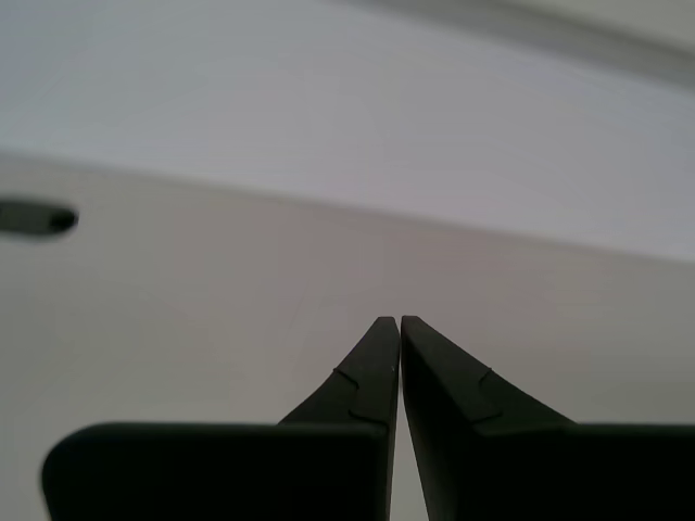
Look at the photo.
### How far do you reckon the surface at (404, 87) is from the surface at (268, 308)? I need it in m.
0.306

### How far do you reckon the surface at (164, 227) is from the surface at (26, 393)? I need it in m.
0.239

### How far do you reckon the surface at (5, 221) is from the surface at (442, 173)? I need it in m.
0.532

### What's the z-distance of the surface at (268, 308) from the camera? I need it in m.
0.475

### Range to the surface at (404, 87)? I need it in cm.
50.8

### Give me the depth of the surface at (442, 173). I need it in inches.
23.1

